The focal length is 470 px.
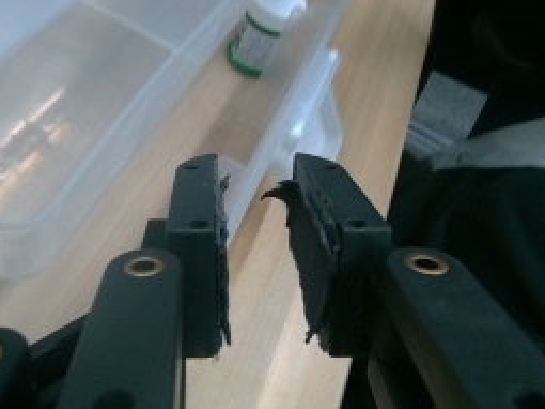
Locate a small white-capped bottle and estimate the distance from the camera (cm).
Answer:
(261,31), 31.1 cm

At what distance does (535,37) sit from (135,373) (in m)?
0.485

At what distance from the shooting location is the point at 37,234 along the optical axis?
0.711 ft

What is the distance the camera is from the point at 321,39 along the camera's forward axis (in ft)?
0.732

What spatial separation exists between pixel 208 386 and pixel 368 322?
0.527 feet

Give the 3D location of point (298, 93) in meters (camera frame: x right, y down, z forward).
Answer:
(0.010, -0.048, 0.202)

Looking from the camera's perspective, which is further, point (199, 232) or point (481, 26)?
point (481, 26)

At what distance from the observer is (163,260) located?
0.248 feet

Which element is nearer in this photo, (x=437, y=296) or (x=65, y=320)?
(x=437, y=296)

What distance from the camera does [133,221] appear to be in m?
0.250

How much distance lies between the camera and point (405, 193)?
15.41 inches

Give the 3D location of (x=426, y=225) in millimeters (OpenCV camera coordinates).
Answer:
(111, 16, 352)

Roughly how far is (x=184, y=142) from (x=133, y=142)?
0.033 meters

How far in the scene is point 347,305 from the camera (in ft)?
0.275

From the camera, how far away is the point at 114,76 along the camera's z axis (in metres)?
0.298

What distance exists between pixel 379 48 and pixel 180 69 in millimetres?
194

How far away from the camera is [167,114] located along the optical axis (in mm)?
297

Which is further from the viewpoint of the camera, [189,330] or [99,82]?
[99,82]
